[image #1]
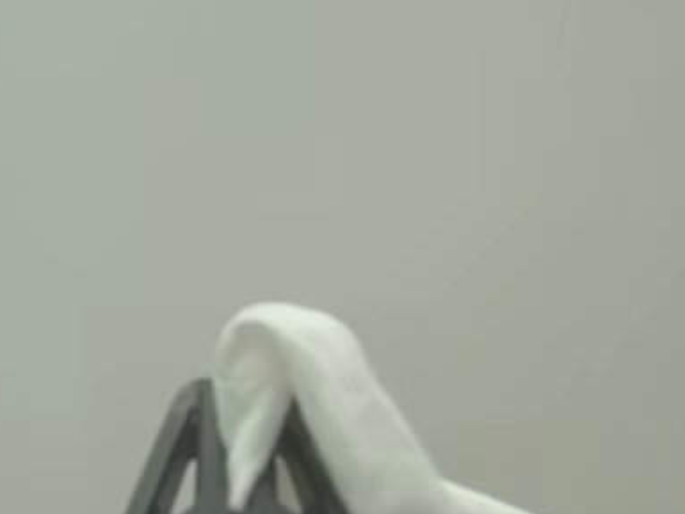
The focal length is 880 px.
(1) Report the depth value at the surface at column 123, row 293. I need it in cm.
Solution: 42.7
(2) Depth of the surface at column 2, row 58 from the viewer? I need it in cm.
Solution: 41.6
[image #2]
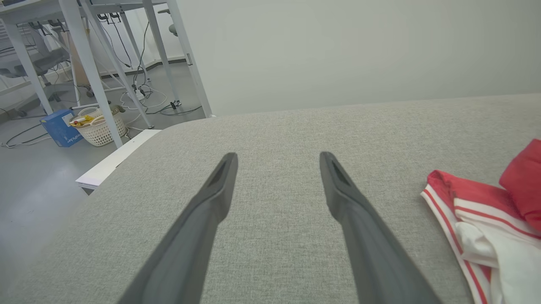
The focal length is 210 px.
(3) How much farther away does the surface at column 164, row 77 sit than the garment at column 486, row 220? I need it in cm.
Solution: 213.4
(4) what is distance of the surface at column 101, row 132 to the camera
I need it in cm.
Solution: 121.8
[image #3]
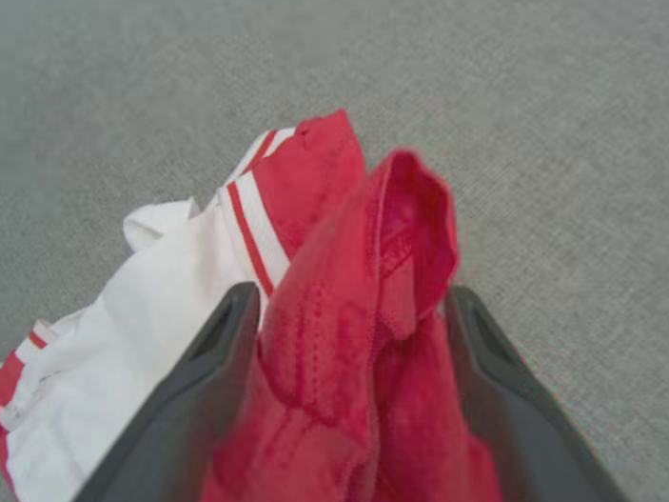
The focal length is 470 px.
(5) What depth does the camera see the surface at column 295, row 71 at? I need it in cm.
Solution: 21.6
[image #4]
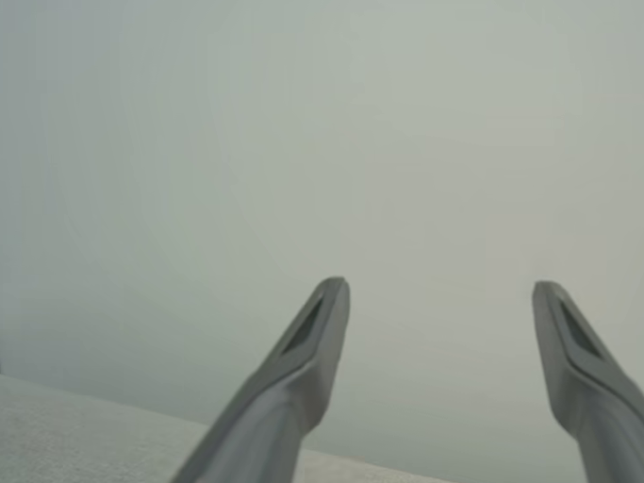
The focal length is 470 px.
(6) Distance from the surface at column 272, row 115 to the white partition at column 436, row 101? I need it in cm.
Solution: 20.1
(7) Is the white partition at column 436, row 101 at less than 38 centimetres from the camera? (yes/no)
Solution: No
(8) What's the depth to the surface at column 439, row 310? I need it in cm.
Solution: 56.8
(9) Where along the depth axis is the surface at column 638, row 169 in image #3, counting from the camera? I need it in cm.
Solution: 16.5
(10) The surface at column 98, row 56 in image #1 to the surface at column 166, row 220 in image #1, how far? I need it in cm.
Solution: 8.8
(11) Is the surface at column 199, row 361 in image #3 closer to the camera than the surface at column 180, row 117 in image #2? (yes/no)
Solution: Yes
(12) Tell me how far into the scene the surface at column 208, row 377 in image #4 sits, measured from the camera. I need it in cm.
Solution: 72.4
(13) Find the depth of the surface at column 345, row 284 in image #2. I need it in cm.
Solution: 16.3
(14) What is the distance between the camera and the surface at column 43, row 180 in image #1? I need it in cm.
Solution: 41.5
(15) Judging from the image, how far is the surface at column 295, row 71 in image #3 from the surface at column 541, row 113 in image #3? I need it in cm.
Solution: 10.8
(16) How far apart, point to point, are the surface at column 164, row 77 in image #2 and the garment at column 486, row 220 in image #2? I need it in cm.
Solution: 266.9
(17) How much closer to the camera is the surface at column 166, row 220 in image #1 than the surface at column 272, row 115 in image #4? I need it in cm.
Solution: 15.8
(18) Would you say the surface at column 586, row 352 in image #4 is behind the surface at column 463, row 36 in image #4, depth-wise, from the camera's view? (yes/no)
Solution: No
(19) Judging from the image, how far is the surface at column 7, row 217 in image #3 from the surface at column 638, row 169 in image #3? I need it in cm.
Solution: 28.2
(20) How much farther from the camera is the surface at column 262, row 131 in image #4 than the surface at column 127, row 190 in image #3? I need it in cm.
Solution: 38.8
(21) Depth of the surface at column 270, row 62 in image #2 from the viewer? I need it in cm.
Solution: 61.7
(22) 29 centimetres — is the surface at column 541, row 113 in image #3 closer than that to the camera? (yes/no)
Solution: Yes
